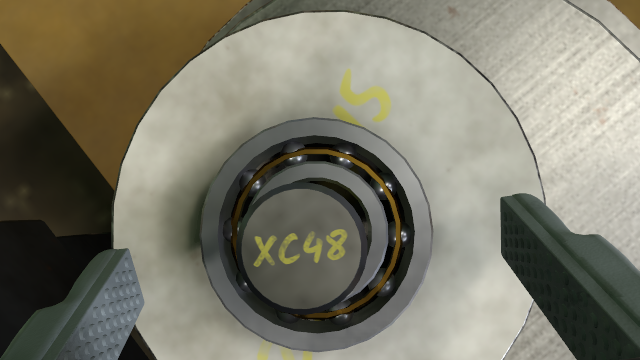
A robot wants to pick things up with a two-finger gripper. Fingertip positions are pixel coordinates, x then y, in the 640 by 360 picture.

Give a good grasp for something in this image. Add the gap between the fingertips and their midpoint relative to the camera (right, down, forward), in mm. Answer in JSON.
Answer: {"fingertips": [[217, 141], [419, 322]], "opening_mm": 90, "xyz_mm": [-1, 17, 178]}

